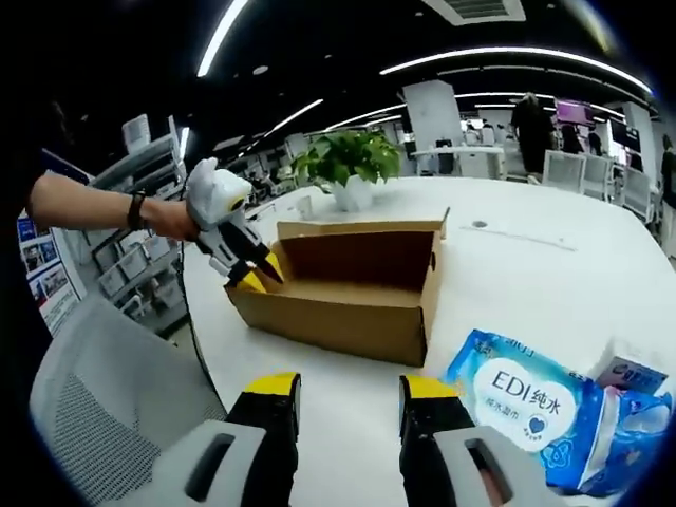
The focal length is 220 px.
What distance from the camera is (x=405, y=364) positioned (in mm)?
223

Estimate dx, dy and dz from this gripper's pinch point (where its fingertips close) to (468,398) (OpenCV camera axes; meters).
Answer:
(0.084, 0.046, 0.011)

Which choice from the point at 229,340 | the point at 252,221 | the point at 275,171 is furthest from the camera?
the point at 275,171

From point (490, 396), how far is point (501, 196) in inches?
28.00

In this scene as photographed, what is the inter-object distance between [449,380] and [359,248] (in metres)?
0.24

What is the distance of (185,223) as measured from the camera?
23.9 cm

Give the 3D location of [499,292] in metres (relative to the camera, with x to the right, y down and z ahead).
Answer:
(0.218, 0.030, 0.271)

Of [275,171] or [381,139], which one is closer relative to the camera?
[381,139]

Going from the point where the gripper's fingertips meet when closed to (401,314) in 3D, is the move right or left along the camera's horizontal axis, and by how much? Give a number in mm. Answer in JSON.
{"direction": "right", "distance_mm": 34}

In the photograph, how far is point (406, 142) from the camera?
4864 millimetres

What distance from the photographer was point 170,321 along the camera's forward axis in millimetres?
1716

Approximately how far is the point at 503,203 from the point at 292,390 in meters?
0.74

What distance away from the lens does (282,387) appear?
0.277 ft

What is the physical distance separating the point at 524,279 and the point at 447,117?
5653mm

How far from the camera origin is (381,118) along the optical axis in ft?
16.25

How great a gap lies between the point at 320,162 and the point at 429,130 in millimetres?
5197

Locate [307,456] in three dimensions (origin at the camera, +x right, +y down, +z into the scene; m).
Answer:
(-0.038, 0.172, 0.153)

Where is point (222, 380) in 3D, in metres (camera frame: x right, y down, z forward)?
(-0.178, 0.154, 0.253)

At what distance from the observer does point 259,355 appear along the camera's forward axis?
0.28 meters

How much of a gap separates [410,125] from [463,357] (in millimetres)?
6001

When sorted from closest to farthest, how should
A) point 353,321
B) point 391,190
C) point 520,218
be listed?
point 353,321 → point 520,218 → point 391,190

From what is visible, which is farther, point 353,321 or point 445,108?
point 445,108

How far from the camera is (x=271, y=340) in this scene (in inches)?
12.08

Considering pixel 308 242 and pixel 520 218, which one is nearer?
pixel 308 242

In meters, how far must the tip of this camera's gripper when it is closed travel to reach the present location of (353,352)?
0.13

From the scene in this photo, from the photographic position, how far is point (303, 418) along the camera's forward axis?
0.627ft

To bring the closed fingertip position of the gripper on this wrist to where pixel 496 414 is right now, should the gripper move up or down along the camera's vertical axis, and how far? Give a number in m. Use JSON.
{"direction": "down", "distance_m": 0.054}
